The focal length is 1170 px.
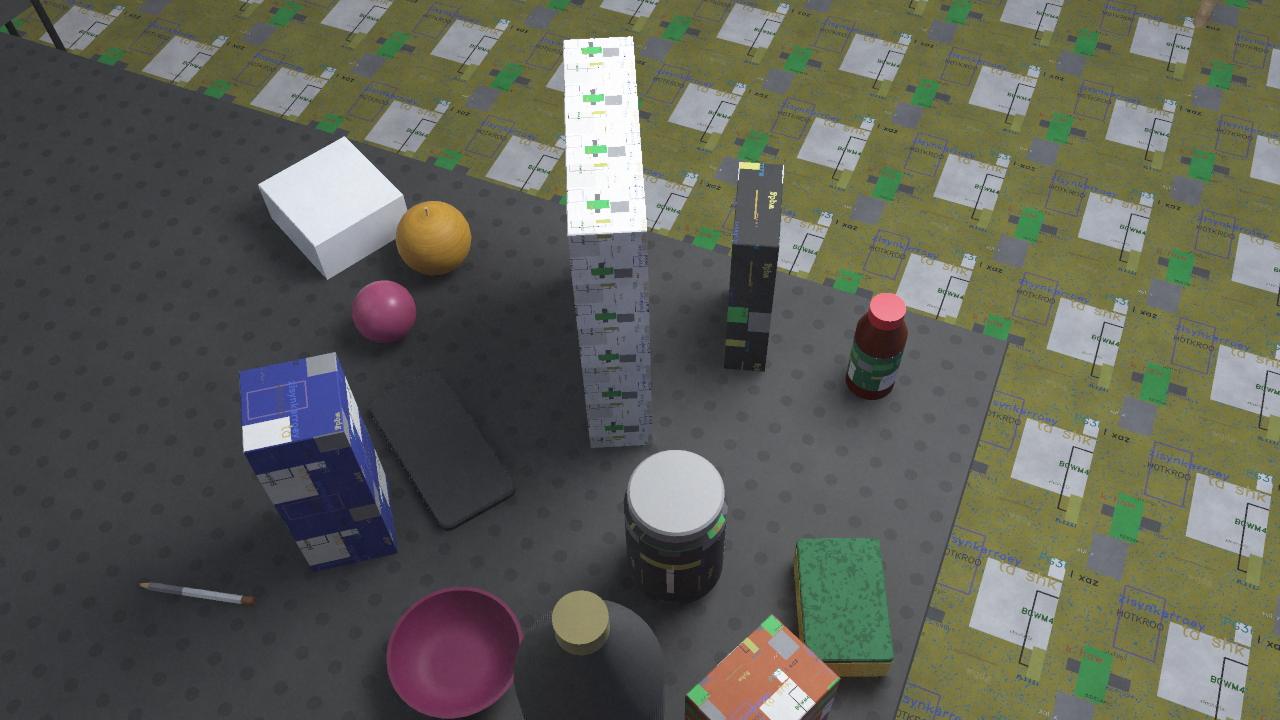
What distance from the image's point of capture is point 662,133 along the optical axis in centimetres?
227.0

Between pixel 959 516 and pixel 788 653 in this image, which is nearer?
pixel 788 653

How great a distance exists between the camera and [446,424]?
1.046 meters

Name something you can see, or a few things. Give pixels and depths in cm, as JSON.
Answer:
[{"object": "box", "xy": [334, 206], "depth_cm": 114.0}]

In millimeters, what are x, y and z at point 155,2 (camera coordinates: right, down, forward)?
(-1044, -770, 2528)

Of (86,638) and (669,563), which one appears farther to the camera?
(86,638)

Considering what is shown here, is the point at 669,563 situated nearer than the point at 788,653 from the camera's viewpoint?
No

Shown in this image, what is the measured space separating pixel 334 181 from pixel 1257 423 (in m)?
1.497

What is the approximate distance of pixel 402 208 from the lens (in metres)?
1.160

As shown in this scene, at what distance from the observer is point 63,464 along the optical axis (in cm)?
104.0

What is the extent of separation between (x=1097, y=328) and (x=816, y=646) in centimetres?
129.4

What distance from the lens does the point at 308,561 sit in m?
0.959

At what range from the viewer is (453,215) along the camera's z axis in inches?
44.03

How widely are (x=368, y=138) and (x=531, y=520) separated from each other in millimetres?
1466

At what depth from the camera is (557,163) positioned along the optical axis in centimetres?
223.0

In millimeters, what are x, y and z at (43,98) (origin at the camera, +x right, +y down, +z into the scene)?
(-666, -292, 1311)

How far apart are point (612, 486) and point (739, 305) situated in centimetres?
19.1

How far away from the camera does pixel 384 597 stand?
96.2cm
